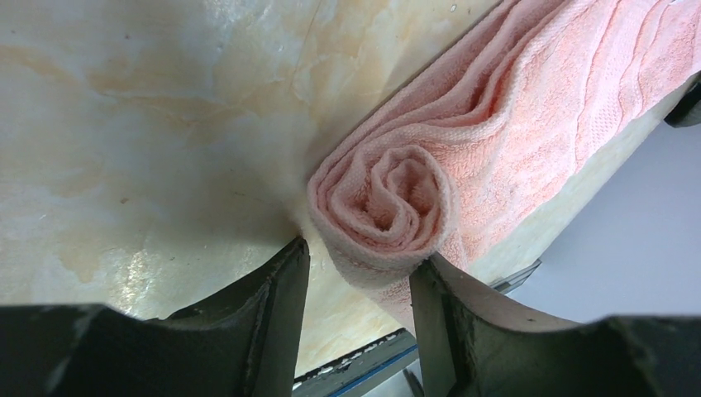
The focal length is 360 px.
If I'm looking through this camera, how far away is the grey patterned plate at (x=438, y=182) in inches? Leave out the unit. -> Not in the image
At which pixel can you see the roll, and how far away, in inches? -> (x=384, y=207), 5 inches
